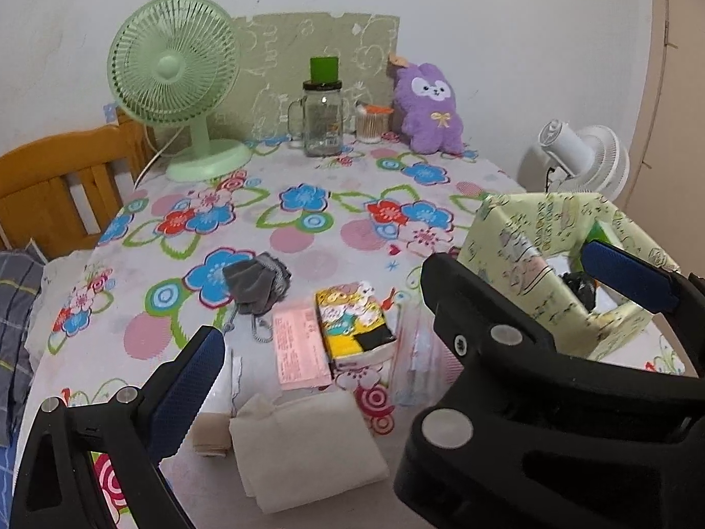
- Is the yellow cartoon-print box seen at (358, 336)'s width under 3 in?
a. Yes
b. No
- a
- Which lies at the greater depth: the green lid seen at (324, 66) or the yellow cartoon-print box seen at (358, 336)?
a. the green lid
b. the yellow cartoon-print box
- a
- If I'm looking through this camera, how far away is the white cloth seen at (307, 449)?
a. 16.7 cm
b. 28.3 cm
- a
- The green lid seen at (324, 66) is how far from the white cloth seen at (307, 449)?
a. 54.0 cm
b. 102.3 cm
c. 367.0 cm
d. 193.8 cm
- a
